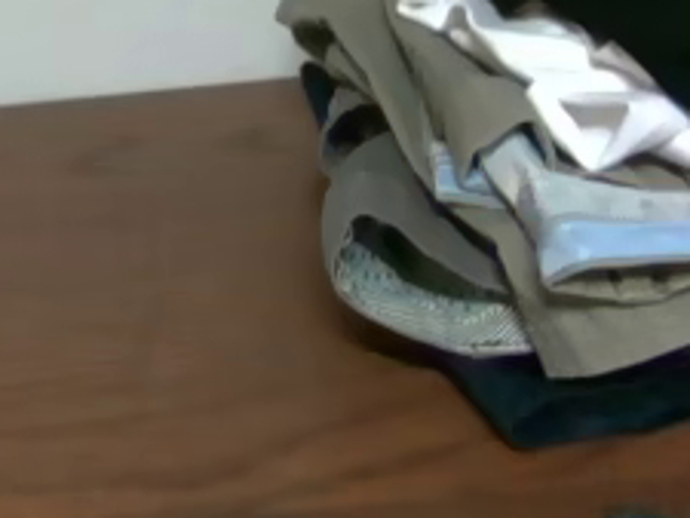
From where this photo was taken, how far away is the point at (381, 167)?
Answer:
about 38.0cm
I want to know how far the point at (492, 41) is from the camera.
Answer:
about 38.7cm
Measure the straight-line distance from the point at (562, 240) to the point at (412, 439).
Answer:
about 8.8cm
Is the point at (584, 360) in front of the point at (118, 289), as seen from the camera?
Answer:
yes
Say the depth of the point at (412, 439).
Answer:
about 36.4cm
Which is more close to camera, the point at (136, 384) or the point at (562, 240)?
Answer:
the point at (562, 240)
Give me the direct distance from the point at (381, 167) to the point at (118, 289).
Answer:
about 13.0cm
